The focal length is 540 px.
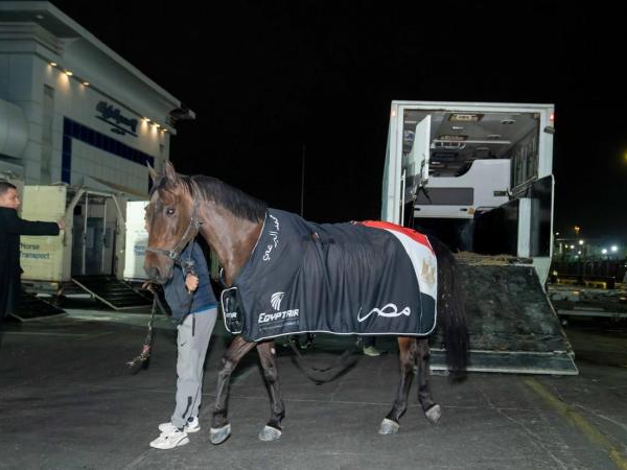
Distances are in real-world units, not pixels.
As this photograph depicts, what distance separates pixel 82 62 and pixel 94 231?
8.87 m

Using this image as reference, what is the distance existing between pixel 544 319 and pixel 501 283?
833 millimetres

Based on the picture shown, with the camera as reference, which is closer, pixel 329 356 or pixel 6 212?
pixel 6 212

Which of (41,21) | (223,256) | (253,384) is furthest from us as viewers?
(41,21)

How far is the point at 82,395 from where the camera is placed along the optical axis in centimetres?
547

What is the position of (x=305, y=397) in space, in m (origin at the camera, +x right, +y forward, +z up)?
(-0.08, 5.54, -1.66)

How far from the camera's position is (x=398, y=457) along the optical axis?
12.5 feet

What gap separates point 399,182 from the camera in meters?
8.68

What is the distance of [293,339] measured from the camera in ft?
15.4

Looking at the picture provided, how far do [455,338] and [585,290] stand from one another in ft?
31.6

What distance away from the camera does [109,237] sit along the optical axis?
19.1 m

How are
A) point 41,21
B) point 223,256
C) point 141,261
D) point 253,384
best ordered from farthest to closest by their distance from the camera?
1. point 41,21
2. point 141,261
3. point 253,384
4. point 223,256

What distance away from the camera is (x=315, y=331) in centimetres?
407

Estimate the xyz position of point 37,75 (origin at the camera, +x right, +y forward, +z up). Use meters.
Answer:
(-10.18, 20.23, 5.87)

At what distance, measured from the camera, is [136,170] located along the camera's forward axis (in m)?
28.6

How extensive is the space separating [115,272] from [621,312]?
14110mm

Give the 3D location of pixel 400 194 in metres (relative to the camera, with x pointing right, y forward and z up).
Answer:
(1.49, 9.18, 0.69)

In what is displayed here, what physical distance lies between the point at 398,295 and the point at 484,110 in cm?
511

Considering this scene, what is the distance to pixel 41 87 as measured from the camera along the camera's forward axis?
20.5 meters

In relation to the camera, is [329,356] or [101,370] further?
[329,356]

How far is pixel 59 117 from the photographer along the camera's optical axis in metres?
21.6

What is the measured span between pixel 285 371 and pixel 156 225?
3631mm

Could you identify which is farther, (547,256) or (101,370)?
(547,256)
